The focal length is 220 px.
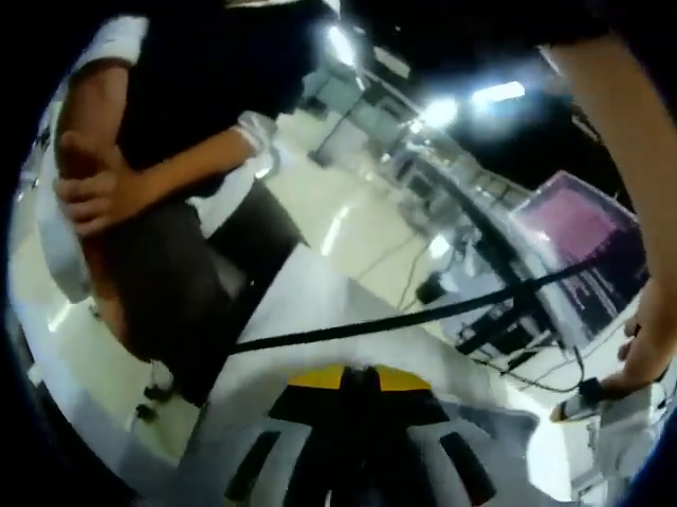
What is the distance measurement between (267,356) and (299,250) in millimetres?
93

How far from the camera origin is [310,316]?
0.135 metres

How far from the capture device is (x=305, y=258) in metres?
0.171

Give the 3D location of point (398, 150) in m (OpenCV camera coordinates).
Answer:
(0.766, -1.937, 3.412)

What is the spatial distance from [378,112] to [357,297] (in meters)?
3.897

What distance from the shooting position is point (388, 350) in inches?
6.26

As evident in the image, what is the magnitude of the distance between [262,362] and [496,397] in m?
0.303

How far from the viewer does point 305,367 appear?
110 millimetres

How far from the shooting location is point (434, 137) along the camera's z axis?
3421 mm

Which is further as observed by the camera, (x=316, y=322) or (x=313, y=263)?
(x=313, y=263)

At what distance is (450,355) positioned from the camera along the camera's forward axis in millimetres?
212

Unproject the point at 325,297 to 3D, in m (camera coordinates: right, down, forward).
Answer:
(-0.019, 0.023, 0.155)

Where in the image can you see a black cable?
[423, 314]

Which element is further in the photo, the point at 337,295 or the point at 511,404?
the point at 511,404

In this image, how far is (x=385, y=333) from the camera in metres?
0.170

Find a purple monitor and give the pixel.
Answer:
(587, 238)

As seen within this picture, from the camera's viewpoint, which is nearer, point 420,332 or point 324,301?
point 324,301

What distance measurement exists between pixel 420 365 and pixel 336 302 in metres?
0.090

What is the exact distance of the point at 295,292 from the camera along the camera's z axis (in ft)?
0.463
